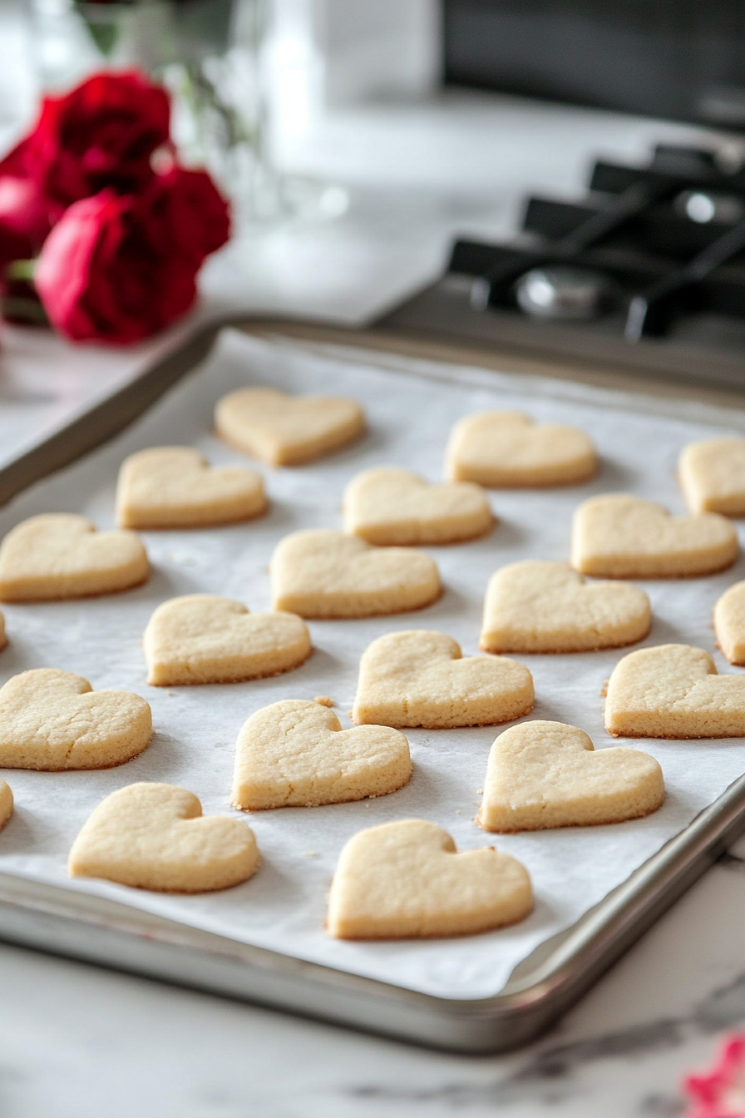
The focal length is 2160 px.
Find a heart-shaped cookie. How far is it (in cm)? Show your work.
Pixel: (422, 887)
Opposite edges: (333, 884), (530, 887)
Size in pixels = √((530 - 333)² + (887 - 884)²) = 197 px
True size ≈ 6.5 cm
Depth = focal length · true size / size in pixels = 2160 · 6.5 / 197 = 71.3 cm
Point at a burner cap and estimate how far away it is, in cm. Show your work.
Pixel: (562, 293)
Opposite edges: (515, 292), (609, 294)
Size in pixels = √((609 - 515)² + (294 - 292)²) = 94 px
True size ≈ 4.7 cm
Depth = focal length · true size / size in pixels = 2160 · 4.7 / 94 = 108.0 cm
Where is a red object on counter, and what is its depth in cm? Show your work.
Pixel: (130, 259)
Opposite edges: (51, 317), (218, 194)
Size in pixels = √((218 - 51)² + (317 - 194)²) = 207 px
True size ≈ 10.0 cm
Depth = focal length · true size / size in pixels = 2160 · 10.0 / 207 = 104.3 cm
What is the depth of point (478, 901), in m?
0.713
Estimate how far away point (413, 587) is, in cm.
87.6
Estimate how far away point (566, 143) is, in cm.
134.7
